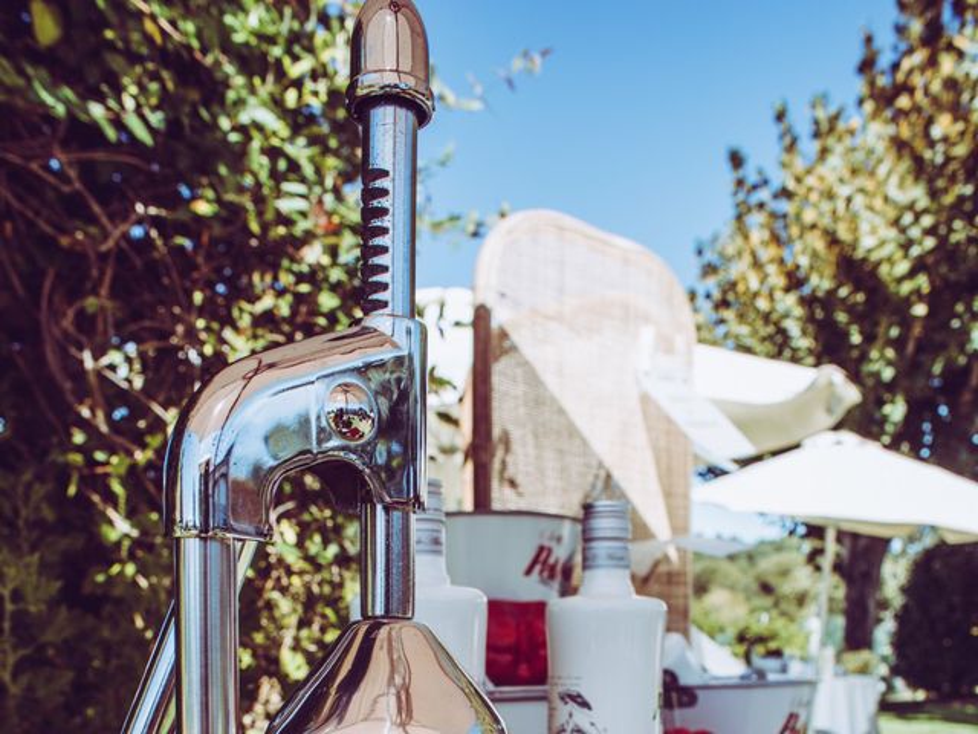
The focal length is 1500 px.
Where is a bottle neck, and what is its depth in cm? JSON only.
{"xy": [430, 551], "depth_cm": 149.0}
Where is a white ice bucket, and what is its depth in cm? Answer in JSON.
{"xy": [512, 552], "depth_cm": 167.0}
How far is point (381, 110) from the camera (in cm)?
125.3
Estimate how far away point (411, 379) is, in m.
1.248
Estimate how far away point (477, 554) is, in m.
1.670
